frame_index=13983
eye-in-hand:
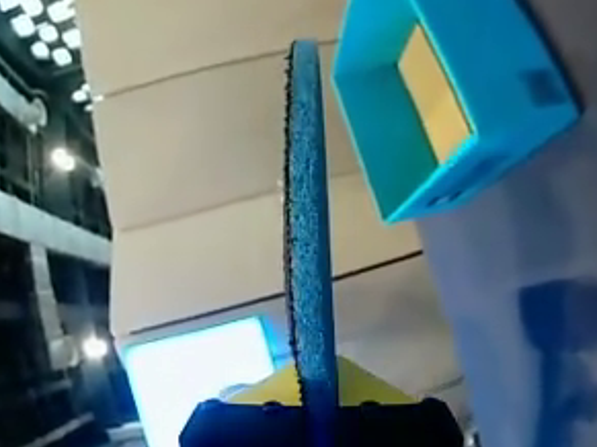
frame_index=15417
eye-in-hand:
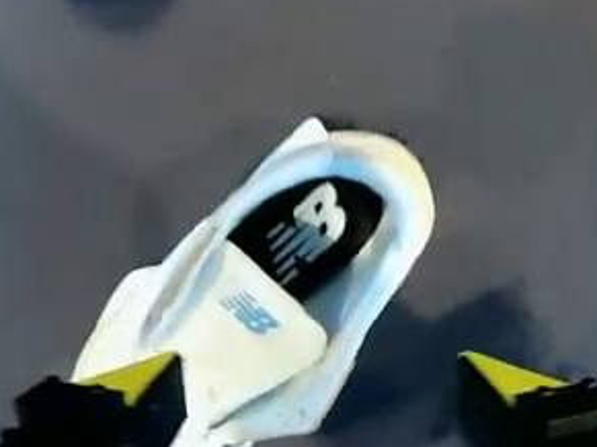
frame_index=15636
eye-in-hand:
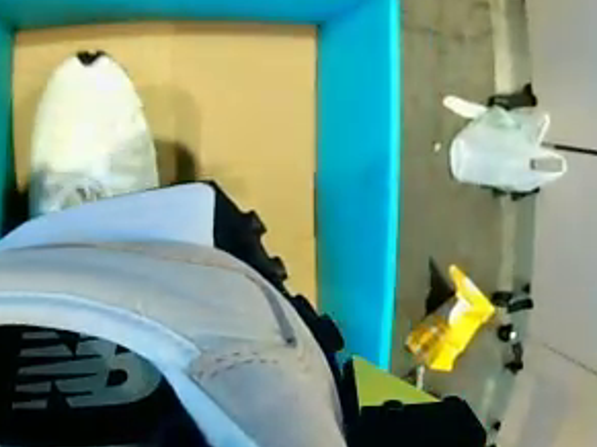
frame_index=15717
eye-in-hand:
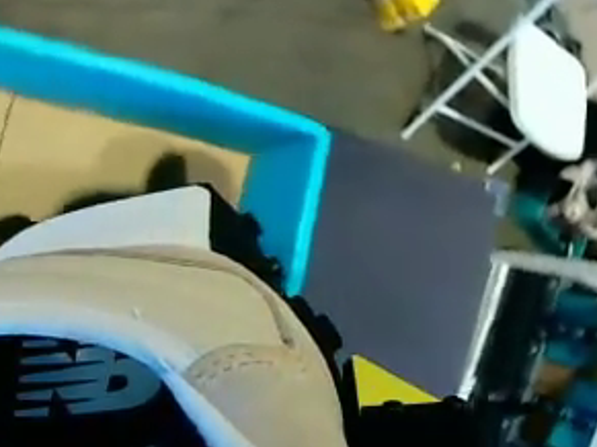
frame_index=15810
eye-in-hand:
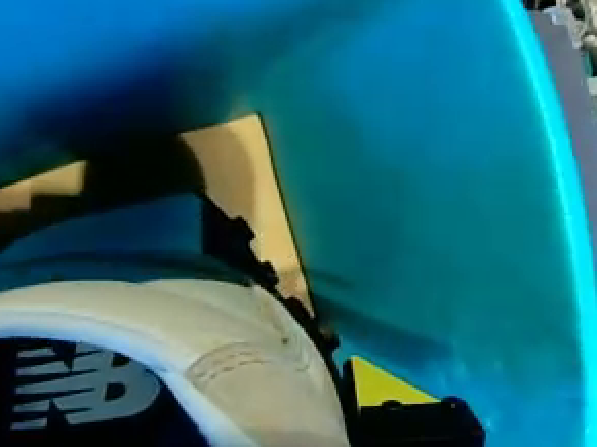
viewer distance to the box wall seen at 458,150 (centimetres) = 9
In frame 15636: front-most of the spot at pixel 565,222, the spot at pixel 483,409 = spot at pixel 565,222
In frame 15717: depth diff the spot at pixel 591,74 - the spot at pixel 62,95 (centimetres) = 141
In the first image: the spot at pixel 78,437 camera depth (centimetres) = 515
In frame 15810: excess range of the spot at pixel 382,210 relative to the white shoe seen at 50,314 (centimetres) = 6
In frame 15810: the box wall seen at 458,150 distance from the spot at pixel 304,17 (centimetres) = 5
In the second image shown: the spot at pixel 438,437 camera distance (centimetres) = 30
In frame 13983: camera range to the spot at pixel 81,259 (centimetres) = 610
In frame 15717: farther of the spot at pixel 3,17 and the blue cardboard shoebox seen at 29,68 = spot at pixel 3,17
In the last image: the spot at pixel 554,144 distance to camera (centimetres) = 7
